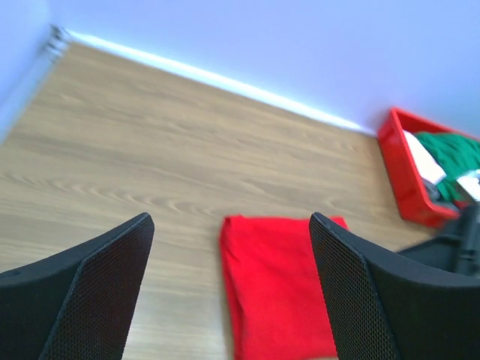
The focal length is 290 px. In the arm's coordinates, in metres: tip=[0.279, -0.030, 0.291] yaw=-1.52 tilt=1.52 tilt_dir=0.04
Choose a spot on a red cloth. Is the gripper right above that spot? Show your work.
Red cloth: at (279, 315)
Spot straight below the gripper: (161, 326)
Offset right in the picture ≈ 0.152 m
Offset up in the picture ≈ 0.021 m
Picture right, in the arm's axes = (cos(yaw), sin(yaw)) = (cos(-1.52), sin(-1.52)) = (0.051, -0.999)
Picture up, in the arm's axes = (-sin(yaw), cos(yaw)) = (0.999, 0.051)
Move = offset right × picture right + offset up × picture up = 0.152 × (0.051, -0.999) + 0.021 × (0.999, 0.051) = (0.029, -0.151) m
Target = tip + move = (0.279, -0.030) + (0.029, -0.151) = (0.308, -0.181) m
Length of the move = √(0.029² + (-0.151)²) = 0.154 m
Lined up (within 0.02 m)? 0.154 ≥ 0.02, so no
